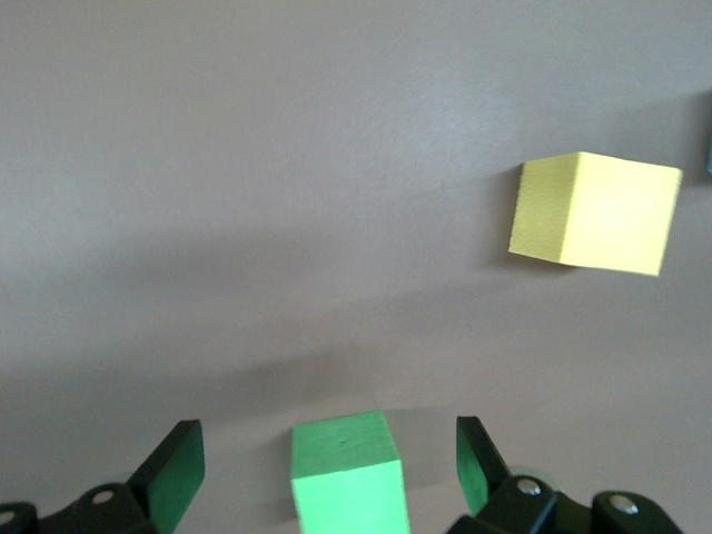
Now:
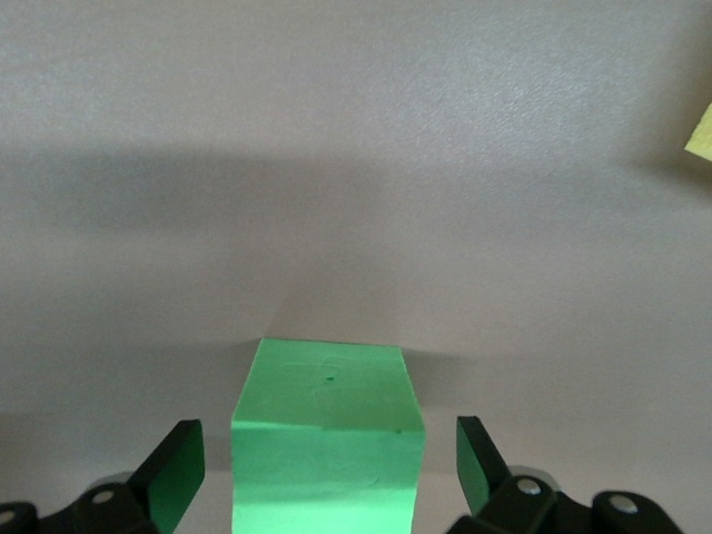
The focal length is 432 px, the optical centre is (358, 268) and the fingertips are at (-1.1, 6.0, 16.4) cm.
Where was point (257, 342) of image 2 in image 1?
[291, 429]
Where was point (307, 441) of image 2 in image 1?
[336, 482]
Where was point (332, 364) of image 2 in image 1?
[341, 432]
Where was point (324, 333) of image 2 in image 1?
[331, 413]
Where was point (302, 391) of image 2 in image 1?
[327, 453]
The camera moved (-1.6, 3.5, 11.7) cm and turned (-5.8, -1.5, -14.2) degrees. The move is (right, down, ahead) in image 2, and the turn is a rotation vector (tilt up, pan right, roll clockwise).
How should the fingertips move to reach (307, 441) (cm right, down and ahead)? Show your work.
Match in image 1: (336, 482)
Lens distortion: small, but the shift is too small to rely on once the turn is undone
Depth ≈ 13.0 cm
Right of the camera = (x - centre x) × depth / focal length = (307 - 358) × 13.0 / 432 = -1.5 cm
Down from the camera = (y - centre y) × depth / focal length = (441 - 268) × 13.0 / 432 = 5.2 cm
Offset = (right, down, depth) - fingertips = (-1.5, 5.2, 13.0) - (-1.1, 6.0, 16.4) = (-0.4, -0.8, -3.4) cm
Between the fingers? maybe
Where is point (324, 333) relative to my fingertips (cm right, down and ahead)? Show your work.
Match in image 1: (331, 413)
Lens distortion: small
Corrected for the turn = (331, 413) rotated by (5.8, 1.5, 14.2) degrees = (314, 357)
Parallax in y = 357 - 333 = 24 px
Pixels from centre = 357 - 268 = 89 px
Depth = (focal length × move down - pixels from centre × move ahead) / parallax = (432 × 3.5 - 89 × 11.7) / 24 = (1512 - 1041.3) / 24 = 470.7 / 24 = 19.6 cm
Right of the camera = (x - centre x) × depth / focal length = (324 - 358) × 19.6 / 432 = -1.5 cm
Down from the camera = (y - centre y) × depth / focal length = (333 - 268) × 19.6 / 432 = 2.9 cm
Offset = (right, down, depth) - fingertips = (-1.5, 2.9, 19.6) - (-1.1, 6.0, 16.4) = (-0.4, -3.1, 3.2) cm
Between the fingers? no
